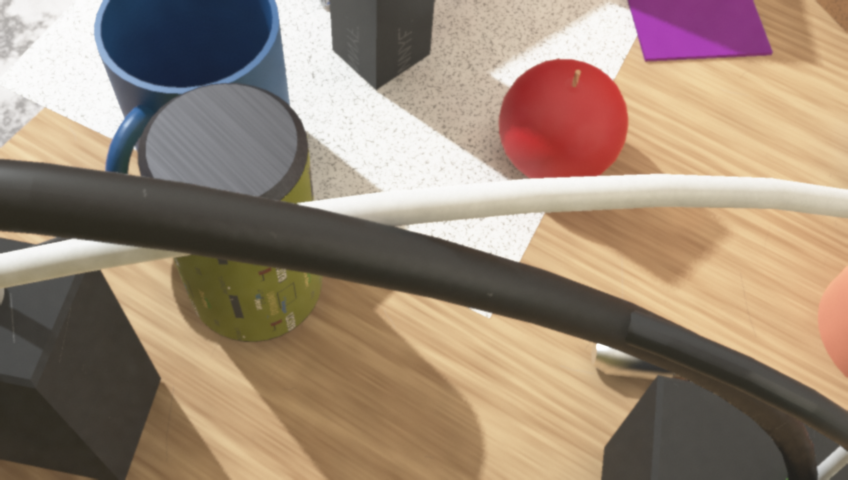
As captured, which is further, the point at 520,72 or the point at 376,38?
the point at 520,72

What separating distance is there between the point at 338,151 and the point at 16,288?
0.219m

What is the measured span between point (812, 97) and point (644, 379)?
21.6 cm

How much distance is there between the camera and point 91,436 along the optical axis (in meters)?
0.356

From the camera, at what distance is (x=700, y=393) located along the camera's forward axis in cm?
33.9

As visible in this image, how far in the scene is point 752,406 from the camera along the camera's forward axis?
0.208 metres

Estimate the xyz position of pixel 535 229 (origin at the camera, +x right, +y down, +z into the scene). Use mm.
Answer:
(59, -6, 483)

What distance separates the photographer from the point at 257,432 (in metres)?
0.422

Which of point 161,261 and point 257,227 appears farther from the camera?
point 161,261

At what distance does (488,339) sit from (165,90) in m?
0.192

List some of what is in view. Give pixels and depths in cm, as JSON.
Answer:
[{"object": "can", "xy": [244, 160], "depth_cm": 35.0}]

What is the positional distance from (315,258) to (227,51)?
38.8 centimetres

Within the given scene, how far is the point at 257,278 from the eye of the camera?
15.16 inches

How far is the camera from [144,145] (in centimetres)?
35.2

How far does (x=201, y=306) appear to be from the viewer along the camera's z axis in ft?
1.377

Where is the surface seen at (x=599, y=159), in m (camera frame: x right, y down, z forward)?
(0.088, -0.041, 0.459)

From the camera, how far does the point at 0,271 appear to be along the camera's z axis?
0.447ft

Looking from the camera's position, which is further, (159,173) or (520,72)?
(520,72)
